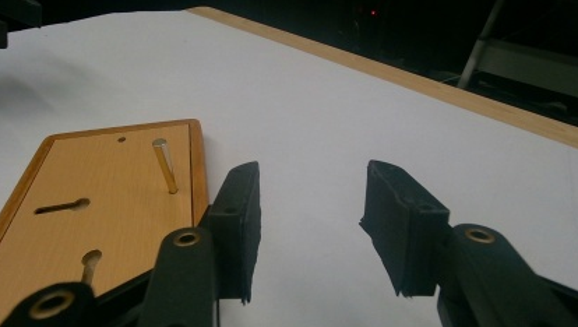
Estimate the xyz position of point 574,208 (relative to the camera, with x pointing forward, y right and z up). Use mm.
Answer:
(231, 217, -35)

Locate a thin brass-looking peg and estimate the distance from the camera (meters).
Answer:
(165,165), 0.182 meters

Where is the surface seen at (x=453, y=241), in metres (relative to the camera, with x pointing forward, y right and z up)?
(0.066, 0.036, -0.017)

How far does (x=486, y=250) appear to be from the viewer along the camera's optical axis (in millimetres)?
61

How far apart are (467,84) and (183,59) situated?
150.6cm

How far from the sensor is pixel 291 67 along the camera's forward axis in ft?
1.32

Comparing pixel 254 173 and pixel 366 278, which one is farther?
pixel 366 278

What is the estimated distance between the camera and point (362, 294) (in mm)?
173

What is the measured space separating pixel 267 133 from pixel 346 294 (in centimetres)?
16.4

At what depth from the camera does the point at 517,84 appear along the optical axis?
61.49 inches

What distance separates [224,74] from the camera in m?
0.38

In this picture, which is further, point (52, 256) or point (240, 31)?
point (240, 31)

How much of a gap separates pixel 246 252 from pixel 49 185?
0.19 meters

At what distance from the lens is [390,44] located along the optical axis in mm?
1910

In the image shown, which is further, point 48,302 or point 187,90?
point 187,90

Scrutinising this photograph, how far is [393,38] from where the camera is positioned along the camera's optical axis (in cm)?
188.7

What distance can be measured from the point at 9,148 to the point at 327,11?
5.911 feet

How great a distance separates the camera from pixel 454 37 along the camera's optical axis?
1.74 m
